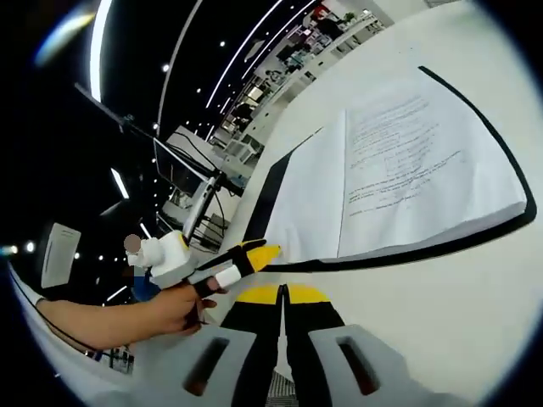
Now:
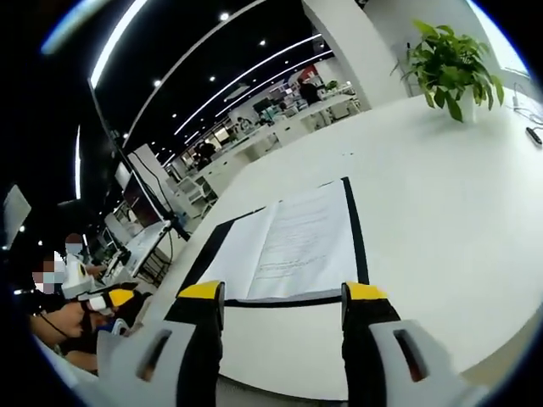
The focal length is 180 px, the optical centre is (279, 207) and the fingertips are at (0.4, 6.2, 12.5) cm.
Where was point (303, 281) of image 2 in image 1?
[446, 202]
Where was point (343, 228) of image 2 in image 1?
[461, 110]
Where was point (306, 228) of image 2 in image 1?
[404, 123]
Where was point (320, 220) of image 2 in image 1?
[420, 108]
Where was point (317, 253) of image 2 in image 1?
[445, 151]
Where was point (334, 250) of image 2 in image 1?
[469, 140]
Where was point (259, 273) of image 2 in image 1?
[351, 206]
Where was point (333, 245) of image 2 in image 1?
[465, 132]
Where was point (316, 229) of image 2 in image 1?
[422, 120]
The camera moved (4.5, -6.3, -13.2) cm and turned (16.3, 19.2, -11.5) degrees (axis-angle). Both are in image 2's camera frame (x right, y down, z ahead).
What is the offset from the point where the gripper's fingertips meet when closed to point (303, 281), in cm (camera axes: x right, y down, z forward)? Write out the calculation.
Match in image 1: (446, 202)
Lens distortion: too large to triangulate
Depth by eye ≈ 24.9 cm
Right of the camera ≈ 3.6 cm
Down from the camera ≈ 11.0 cm
From the fingertips = (right, down, depth) − fingertips = (3.6, 11.0, 24.9) − (0.4, 6.2, 12.5) = (3.2, 4.8, 12.4) cm
Between the fingers? no
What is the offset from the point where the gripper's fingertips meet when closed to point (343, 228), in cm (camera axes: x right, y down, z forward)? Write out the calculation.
Match in image 1: (461, 110)
Lens distortion: too large to triangulate
Depth by eye ≈ 29.6 cm
Right of the camera ≈ 11.1 cm
Down from the camera ≈ 3.6 cm
From the fingertips = (right, down, depth) − fingertips = (11.1, 3.6, 29.6) − (0.4, 6.2, 12.5) = (10.7, -2.6, 17.1) cm
Between the fingers? no
